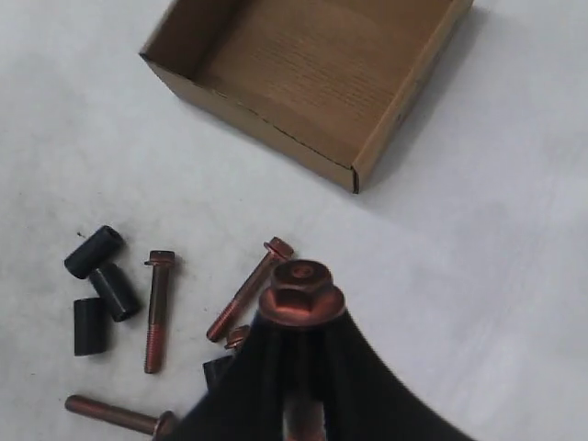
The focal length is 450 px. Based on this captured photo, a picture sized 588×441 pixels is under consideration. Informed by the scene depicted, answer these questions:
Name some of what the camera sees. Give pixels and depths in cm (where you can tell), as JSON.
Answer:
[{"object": "box", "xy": [249, 109]}, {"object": "copper bolt", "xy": [300, 292], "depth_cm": 9.9}]

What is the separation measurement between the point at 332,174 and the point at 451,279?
0.302ft

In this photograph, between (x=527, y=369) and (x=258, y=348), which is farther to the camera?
(x=527, y=369)

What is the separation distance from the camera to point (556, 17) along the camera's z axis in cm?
27.9

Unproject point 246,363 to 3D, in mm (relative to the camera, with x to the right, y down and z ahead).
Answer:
(-10, 31, 88)

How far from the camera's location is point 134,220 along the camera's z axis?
29.5cm

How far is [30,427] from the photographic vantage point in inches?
10.99

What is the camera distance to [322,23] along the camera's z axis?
30.5cm

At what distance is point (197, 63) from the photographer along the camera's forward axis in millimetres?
311

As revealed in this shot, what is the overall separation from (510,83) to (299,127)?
132 millimetres

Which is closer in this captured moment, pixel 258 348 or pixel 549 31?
pixel 258 348

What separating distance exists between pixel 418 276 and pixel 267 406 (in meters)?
0.20

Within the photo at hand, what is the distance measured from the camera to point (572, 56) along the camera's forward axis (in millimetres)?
273

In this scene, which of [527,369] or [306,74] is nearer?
[527,369]

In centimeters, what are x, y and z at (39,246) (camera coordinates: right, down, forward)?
(-17.1, 3.0, 30.0)

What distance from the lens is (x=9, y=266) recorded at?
30.0 cm

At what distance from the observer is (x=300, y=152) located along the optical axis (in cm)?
26.0
